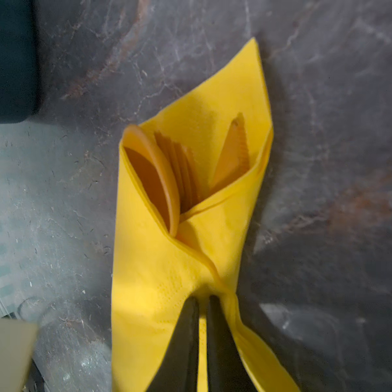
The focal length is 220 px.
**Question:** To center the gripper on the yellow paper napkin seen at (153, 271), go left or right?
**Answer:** Left.

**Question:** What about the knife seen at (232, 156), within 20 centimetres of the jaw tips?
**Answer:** Yes.

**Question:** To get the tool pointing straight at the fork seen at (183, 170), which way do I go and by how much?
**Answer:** 0.7 centimetres left, 5.3 centimetres up.

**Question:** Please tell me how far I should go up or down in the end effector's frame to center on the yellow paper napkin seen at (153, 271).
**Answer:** 1.2 centimetres up.

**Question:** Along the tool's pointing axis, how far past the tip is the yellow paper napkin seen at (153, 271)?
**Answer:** 1.0 centimetres.

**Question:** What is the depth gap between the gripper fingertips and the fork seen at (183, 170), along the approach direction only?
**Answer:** 2.1 centimetres.

